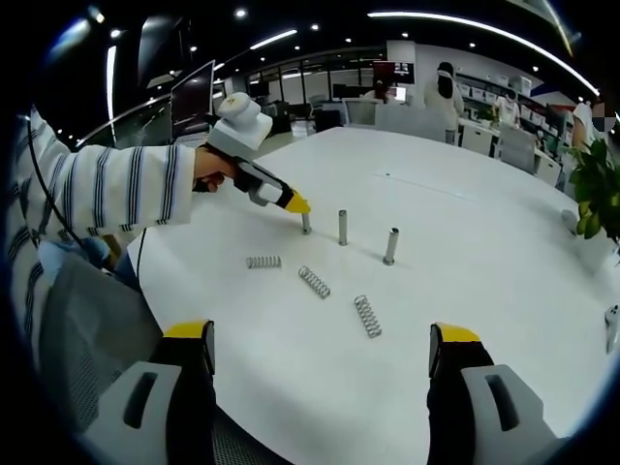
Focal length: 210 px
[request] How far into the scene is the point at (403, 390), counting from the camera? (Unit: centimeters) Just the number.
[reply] 14.8
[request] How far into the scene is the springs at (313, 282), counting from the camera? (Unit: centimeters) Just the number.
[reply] 26.5
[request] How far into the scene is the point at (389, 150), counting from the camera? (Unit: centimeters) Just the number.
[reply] 68.9
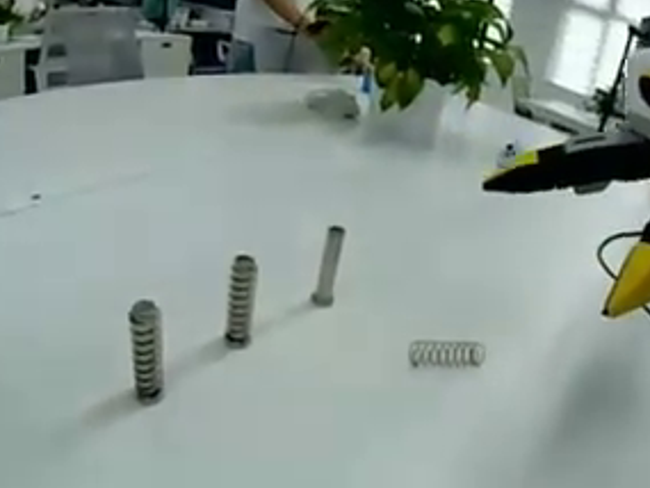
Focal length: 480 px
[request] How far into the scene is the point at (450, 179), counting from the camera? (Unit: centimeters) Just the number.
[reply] 71.8
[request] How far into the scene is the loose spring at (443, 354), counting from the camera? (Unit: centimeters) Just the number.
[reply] 31.1
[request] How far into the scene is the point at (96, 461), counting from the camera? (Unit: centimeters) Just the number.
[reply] 19.2
